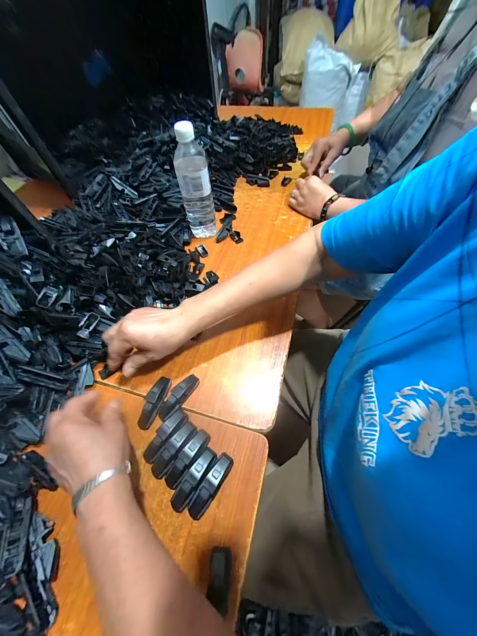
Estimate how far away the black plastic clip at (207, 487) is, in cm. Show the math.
Edges: (229, 456), (191, 517)
Physical span ≈ 9.1 cm
Apparent span = √((229 - 191)² + (517 - 456)²) = 72 px
Focal length ≈ 230 px
Distance from the camera = focal length · physical span / apparent span = 230 · 9.1 / 72 = 29.1 cm
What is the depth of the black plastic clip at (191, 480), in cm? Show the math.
Edges: (211, 450), (173, 508)
Physical span ≈ 8.9 cm
Apparent span = √((211 - 173)² + (508 - 450)²) = 69 px
Distance from the camera = focal length · physical span / apparent span = 230 · 8.9 / 69 = 29.7 cm
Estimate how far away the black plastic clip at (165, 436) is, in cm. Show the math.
Edges: (184, 411), (144, 458)
Physical span ≈ 8.6 cm
Apparent span = √((184 - 144)² + (458 - 411)²) = 62 px
Distance from the camera = focal length · physical span / apparent span = 230 · 8.6 / 62 = 31.9 cm
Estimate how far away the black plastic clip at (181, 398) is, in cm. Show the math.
Edges: (195, 375), (159, 418)
Physical span ≈ 8.3 cm
Apparent span = √((195 - 159)² + (418 - 375)²) = 56 px
Distance from the camera = focal length · physical span / apparent span = 230 · 8.3 / 56 = 34.1 cm
